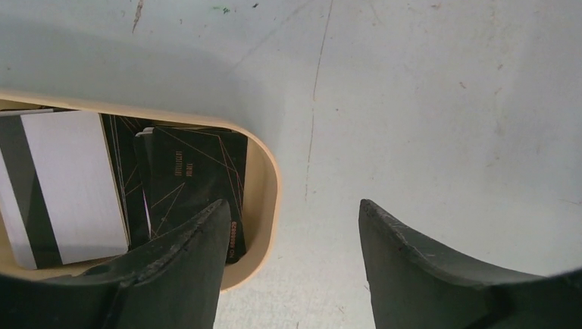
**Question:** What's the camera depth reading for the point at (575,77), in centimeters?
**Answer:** 27.7 centimeters.

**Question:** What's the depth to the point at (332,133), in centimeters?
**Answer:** 23.4 centimeters.

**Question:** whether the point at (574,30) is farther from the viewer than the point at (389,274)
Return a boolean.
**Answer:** True

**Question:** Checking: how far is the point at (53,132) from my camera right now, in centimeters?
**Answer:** 17.2 centimeters.

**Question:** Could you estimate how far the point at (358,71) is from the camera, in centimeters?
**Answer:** 22.9 centimeters.

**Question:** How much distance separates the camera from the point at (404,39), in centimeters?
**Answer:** 23.1 centimeters.

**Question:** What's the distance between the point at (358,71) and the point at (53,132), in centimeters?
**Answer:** 18.7 centimeters.

